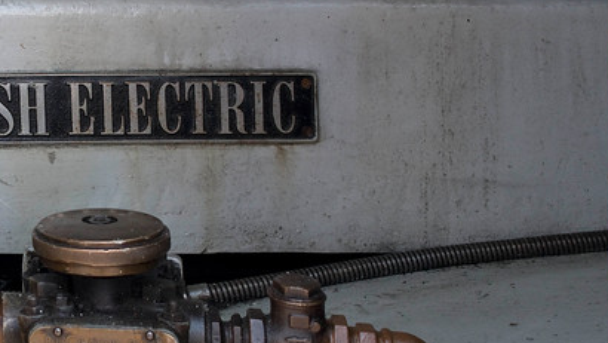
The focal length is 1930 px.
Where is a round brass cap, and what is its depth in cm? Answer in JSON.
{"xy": [101, 242], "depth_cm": 140.9}
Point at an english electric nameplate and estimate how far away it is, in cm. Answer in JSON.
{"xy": [64, 107], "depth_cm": 163.4}
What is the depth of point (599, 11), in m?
1.69
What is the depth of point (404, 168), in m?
1.67
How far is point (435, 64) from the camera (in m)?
1.67
